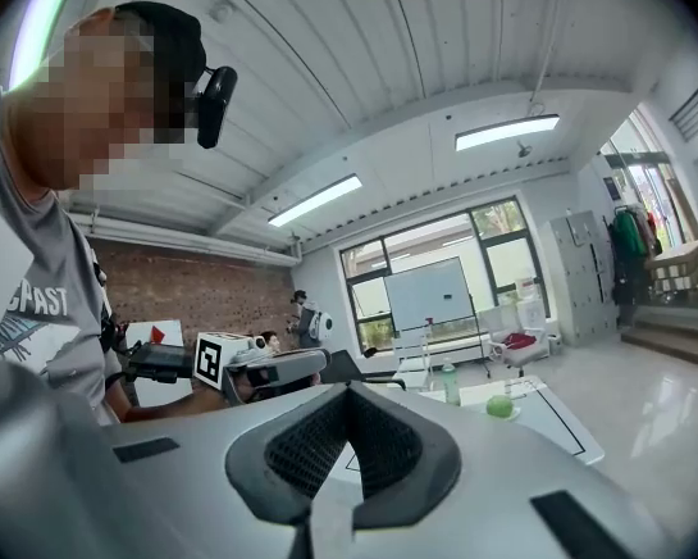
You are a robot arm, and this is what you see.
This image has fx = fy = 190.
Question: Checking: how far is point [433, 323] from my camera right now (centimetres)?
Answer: Its depth is about 265.6 cm.

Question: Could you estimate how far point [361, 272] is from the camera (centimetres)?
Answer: It's roughly 382.1 cm from the lens.

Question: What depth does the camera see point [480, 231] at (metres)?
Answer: 2.971 m from the camera.

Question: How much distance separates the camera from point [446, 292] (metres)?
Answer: Approximately 2.623 m.

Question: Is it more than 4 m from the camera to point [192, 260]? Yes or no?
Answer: No.

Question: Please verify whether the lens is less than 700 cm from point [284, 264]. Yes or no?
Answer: Yes.

